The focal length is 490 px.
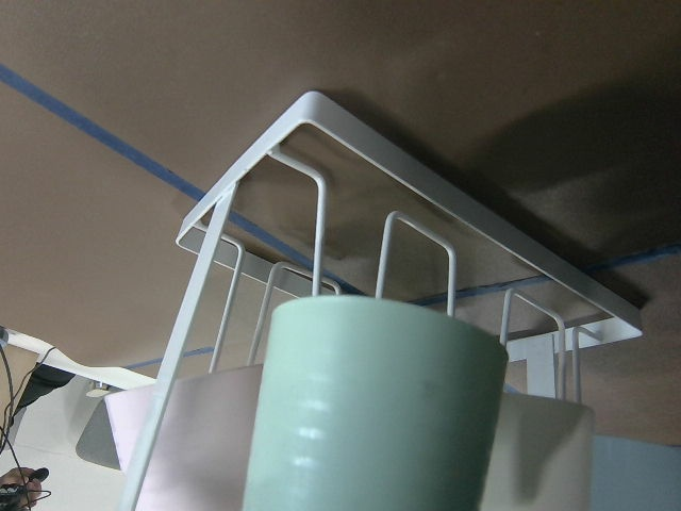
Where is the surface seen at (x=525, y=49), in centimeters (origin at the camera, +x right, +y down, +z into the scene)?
(5.6, -6.3, 15.0)

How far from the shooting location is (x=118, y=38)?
17.0cm

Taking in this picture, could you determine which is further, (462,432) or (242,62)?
(242,62)

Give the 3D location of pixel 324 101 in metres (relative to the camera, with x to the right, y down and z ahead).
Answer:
(-0.006, -0.056, 0.176)

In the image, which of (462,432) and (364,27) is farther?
(364,27)

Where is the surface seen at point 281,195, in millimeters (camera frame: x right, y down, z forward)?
(-28, -30, 235)

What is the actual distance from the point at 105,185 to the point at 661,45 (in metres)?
0.240

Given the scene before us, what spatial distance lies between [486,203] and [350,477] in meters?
0.140

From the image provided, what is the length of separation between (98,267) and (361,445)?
0.286 metres

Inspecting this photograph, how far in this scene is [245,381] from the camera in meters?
0.220

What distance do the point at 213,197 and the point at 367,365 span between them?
0.437 ft

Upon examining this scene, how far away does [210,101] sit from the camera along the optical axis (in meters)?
0.189

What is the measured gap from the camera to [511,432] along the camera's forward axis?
169mm

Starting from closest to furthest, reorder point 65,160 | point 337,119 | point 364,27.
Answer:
point 364,27
point 337,119
point 65,160

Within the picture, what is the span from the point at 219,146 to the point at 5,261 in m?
0.247

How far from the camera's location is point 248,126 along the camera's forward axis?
19.7 centimetres

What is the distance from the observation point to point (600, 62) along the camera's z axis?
0.150 meters

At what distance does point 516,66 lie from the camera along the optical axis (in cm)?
15.5

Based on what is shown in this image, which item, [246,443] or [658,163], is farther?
[246,443]

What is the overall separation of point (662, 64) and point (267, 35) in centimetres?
12.1

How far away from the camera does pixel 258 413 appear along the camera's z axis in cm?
14.2

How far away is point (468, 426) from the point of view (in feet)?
0.413

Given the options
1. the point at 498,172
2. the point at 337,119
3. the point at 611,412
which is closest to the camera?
the point at 337,119
